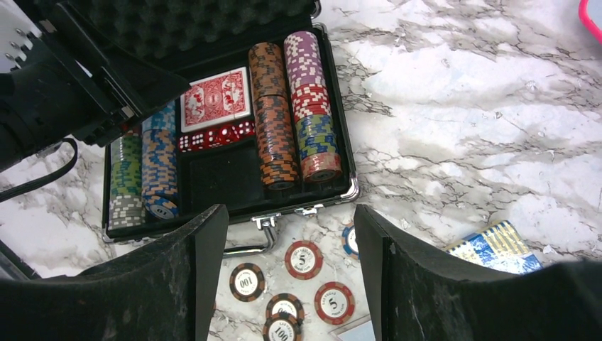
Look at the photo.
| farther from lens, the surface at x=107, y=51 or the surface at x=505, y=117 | The surface at x=505, y=117. |
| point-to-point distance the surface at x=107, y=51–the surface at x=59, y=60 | 0.04 meters. |
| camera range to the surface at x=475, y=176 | 0.30 meters. |
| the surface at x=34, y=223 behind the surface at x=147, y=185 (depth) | 0.09 meters. |
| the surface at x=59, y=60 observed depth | 0.23 meters. |
